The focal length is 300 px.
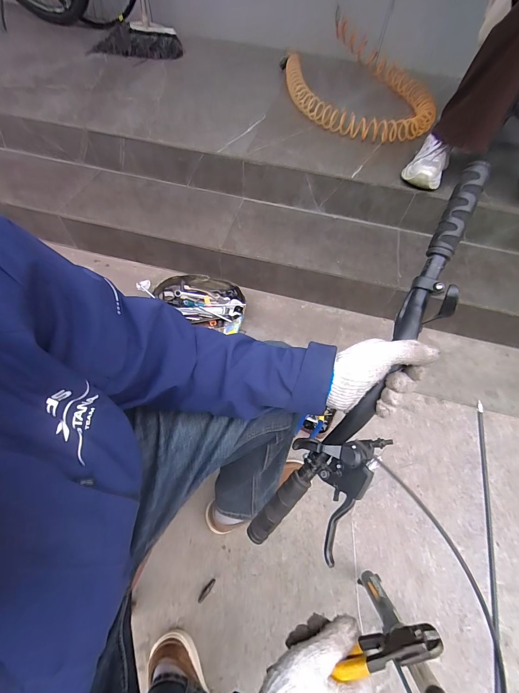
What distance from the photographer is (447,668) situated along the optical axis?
2.128ft

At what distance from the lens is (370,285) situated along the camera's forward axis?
0.972 metres

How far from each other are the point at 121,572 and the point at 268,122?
1.263 m

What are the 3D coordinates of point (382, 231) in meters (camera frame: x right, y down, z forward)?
(0.428, -0.400, 1.064)

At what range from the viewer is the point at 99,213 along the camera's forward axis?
1.077 metres

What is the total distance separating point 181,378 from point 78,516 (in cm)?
17.5

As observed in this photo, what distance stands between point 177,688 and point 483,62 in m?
1.448

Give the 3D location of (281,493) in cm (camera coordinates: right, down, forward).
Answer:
(3.1, 20.6, 42.8)

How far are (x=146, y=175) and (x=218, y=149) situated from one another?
358 mm

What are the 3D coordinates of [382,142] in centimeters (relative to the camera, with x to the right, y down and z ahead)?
(43.1, -71.0, 106.2)

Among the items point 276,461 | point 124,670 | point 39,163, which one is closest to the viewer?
point 124,670

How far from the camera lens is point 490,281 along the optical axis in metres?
1.039

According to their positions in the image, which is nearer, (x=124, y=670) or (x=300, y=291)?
(x=124, y=670)

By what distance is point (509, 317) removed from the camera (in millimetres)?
932

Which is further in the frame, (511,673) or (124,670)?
(511,673)

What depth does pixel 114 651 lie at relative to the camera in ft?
1.151

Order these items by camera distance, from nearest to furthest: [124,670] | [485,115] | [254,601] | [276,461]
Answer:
[124,670] → [276,461] → [254,601] → [485,115]

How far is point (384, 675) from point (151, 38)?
2.486 m

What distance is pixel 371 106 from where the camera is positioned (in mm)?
1170

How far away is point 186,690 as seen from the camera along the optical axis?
514 mm

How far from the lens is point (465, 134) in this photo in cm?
87.1

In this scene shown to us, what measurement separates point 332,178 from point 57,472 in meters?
1.084

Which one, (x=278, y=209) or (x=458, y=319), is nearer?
(x=458, y=319)
